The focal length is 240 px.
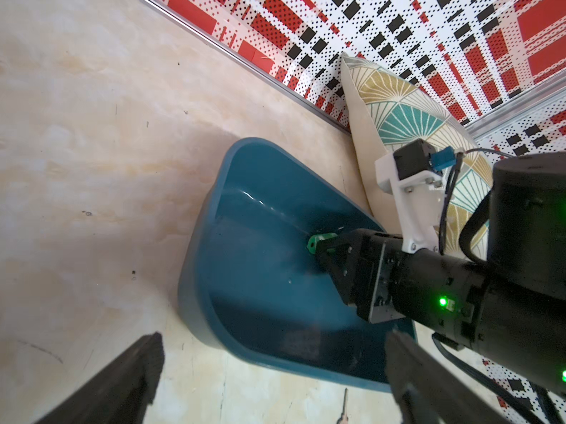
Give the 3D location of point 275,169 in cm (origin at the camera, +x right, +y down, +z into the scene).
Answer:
(-0.8, -3.9, 23.6)

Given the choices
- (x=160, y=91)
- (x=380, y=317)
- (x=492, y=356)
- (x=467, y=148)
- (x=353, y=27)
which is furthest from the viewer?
(x=353, y=27)

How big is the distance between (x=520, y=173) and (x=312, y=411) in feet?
0.748

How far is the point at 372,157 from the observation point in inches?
16.25

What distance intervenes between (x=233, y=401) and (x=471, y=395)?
0.167 m

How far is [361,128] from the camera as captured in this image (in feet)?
1.415

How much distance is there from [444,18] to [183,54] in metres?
0.440

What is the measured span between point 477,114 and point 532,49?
6.14 inches

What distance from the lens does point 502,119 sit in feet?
2.026

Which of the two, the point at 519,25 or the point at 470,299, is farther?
the point at 519,25

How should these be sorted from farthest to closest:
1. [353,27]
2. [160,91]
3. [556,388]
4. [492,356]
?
[353,27]
[160,91]
[492,356]
[556,388]

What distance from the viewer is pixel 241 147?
19.6 cm

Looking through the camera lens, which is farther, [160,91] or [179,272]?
[160,91]

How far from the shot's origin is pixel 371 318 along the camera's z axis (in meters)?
0.199

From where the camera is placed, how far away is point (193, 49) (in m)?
0.302

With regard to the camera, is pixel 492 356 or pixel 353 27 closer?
pixel 492 356

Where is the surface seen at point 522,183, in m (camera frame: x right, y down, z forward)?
(0.111, -0.013, 0.117)

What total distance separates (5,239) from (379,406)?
1.179 feet

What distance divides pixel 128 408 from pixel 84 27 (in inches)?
11.34

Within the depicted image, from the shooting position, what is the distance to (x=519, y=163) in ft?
0.437

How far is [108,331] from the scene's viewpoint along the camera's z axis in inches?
5.66

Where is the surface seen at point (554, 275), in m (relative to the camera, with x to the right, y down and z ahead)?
(0.123, 0.027, 0.115)

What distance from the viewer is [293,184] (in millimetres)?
252
